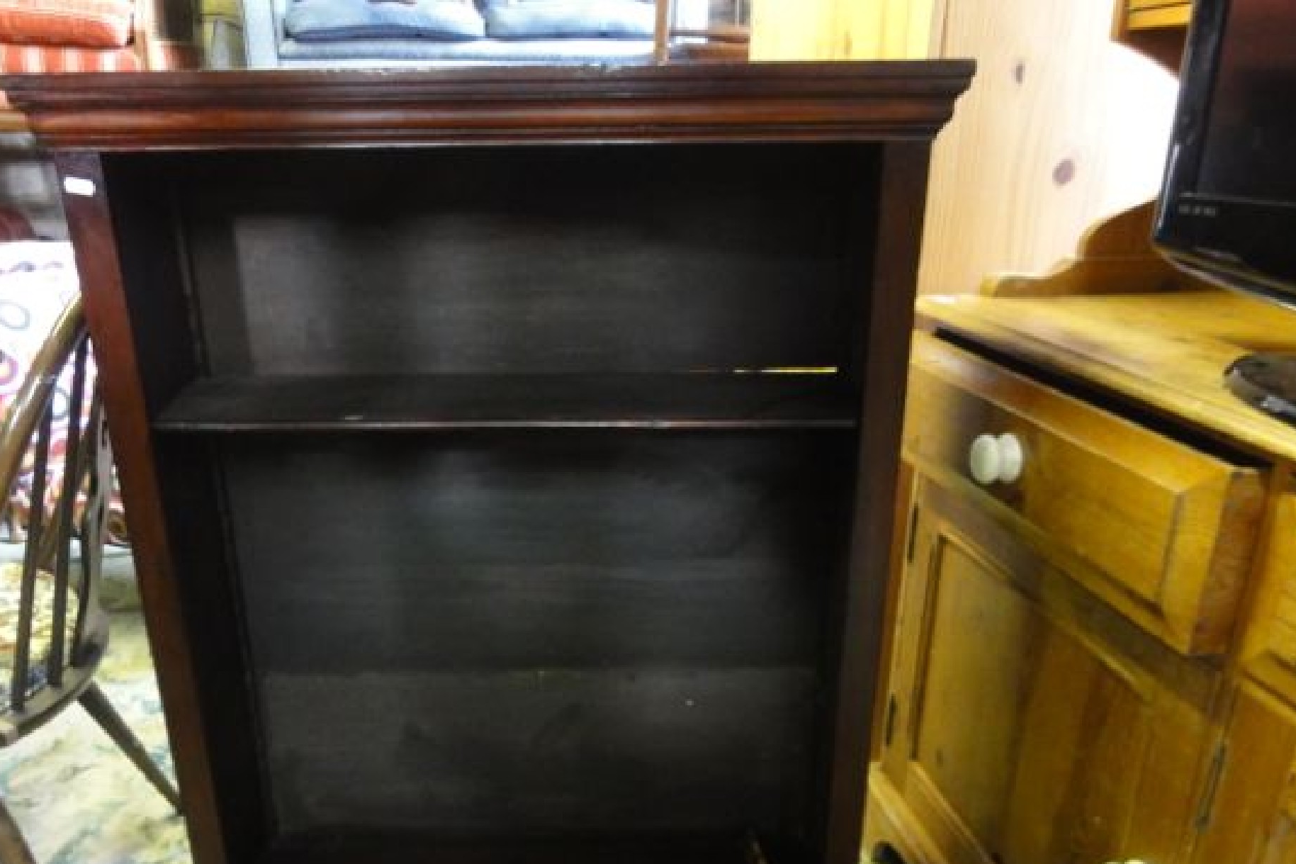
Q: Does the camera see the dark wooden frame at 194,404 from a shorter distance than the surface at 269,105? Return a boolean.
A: false
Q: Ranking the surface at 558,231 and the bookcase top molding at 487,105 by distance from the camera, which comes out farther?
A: The surface at 558,231 is more distant.
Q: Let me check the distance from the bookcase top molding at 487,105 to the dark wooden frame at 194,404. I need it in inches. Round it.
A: approx 18 inches
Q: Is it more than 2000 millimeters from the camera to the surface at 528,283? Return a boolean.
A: false
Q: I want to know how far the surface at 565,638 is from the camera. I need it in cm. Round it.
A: It's about 184 centimeters away.
